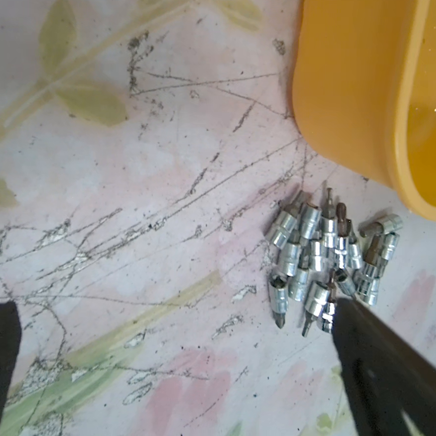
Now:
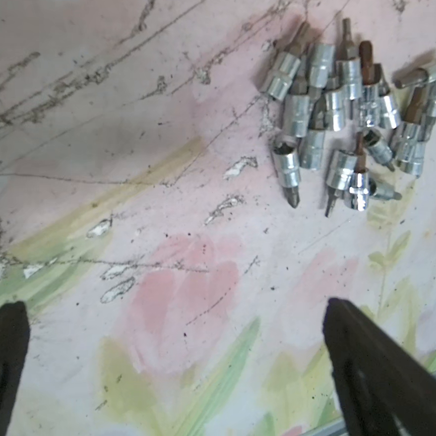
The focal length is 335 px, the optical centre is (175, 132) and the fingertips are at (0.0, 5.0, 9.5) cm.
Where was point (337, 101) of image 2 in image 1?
[319, 248]
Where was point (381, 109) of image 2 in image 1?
[350, 254]
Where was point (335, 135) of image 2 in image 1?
[315, 271]
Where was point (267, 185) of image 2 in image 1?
[261, 308]
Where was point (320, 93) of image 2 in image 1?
[307, 242]
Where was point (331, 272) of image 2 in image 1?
[301, 382]
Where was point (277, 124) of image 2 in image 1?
[274, 261]
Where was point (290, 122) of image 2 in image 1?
[284, 262]
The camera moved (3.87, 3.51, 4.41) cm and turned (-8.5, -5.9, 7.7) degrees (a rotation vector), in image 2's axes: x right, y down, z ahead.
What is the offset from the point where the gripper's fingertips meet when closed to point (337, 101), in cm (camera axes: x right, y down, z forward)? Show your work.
In image 1: (319, 248)
Lens distortion: small, but non-square pixels can throw off triangulation
Estimated depth ≈ 15.2 cm
Right of the camera = (x - centre x) · depth / focal length = (337 - 175) · 15.2 / 335 = 7.4 cm
Down from the camera = (y - centre y) · depth / focal length = (101 - 132) · 15.2 / 335 = -1.4 cm
From the fingertips = (right, down, depth) - fingertips = (7.4, -1.4, 15.2) - (0.0, 5.0, 9.5) = (7.4, -6.4, 5.7) cm
Between the fingers? no
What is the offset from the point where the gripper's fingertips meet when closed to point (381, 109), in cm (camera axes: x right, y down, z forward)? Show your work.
In image 1: (350, 254)
Lens distortion: small, but non-square pixels can throw off triangulation
Estimated depth ≈ 16.7 cm
Right of the camera = (x - centre x) · depth / focal length = (381 - 175) · 16.7 / 335 = 10.3 cm
Down from the camera = (y - centre y) · depth / focal length = (109 - 132) · 16.7 / 335 = -1.1 cm
From the fingertips = (right, down, depth) - fingertips = (10.3, -1.1, 16.7) - (0.0, 5.0, 9.5) = (10.3, -6.1, 7.2) cm
Between the fingers? no
